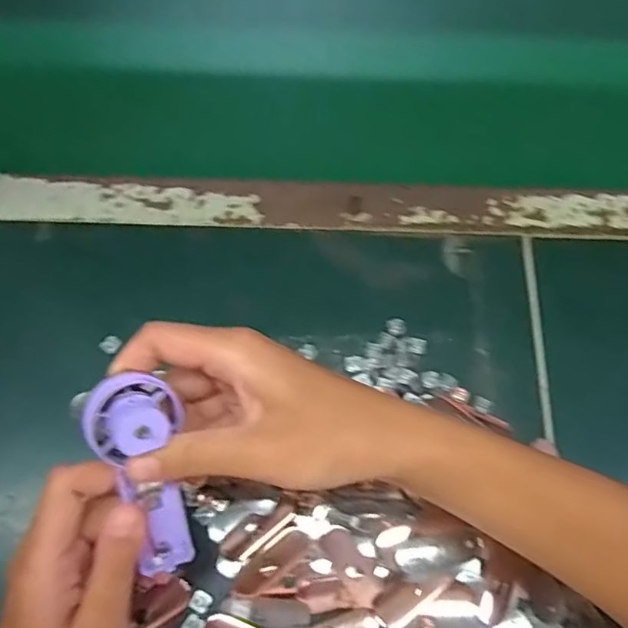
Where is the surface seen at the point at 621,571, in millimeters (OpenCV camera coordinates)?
(145, 121, 274)

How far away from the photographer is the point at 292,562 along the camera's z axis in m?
0.342

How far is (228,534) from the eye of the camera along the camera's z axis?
1.153 ft

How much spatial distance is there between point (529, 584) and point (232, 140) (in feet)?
1.761

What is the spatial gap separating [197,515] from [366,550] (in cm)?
10.2

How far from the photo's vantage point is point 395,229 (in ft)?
1.425

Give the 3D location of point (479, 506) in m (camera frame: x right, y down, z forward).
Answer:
(0.076, 0.088, 0.267)

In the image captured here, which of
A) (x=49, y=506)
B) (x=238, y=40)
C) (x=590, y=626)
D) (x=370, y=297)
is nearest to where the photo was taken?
(x=49, y=506)

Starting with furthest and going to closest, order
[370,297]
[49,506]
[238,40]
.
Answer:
[238,40] > [370,297] > [49,506]

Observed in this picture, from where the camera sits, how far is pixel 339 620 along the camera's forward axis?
0.334 meters

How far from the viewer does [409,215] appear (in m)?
0.437

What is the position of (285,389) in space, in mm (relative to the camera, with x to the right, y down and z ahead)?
(-12, 32, 248)

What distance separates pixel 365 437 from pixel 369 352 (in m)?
0.149

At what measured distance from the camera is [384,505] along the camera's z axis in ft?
1.162

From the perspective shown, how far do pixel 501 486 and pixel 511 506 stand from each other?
0.038ft

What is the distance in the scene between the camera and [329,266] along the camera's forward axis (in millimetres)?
419

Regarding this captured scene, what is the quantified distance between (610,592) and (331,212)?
0.954ft

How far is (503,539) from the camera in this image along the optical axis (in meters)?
0.273

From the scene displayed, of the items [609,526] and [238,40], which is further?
[238,40]

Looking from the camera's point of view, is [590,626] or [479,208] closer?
[590,626]

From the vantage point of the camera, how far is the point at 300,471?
24.0cm

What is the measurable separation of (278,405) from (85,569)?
0.113 m

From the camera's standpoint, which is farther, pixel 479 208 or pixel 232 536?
pixel 479 208
